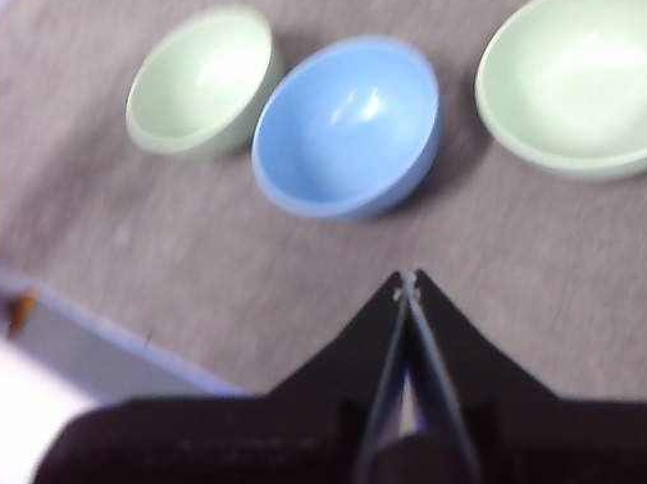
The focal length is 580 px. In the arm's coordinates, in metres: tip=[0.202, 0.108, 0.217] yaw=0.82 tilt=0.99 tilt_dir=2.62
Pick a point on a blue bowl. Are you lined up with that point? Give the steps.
Blue bowl: at (350, 126)
Going straight down, the gripper lands at: (538, 439)
Gap right in the picture ≈ -0.114 m
Gap up in the picture ≈ 0.222 m
Picture right, in the arm's axes = (cos(yaw), sin(yaw)) = (cos(0.82), sin(0.82)) = (0.682, 0.731)
Picture up, in the arm's axes = (-sin(yaw), cos(yaw)) = (-0.731, 0.682)
Move = gap right * picture right + gap up * picture up = -0.114 * (0.682, 0.731) + 0.222 * (-0.731, 0.682) = (-0.240, 0.068) m
Goal = tip + move = (0.202, 0.108) + (-0.240, 0.068) = (-0.038, 0.176) m
Length of the move = sqrt((-0.240)^2 + 0.068^2) = 0.249 m
Lined up (within 0.02 m)? 0.249 >= 0.02, so no
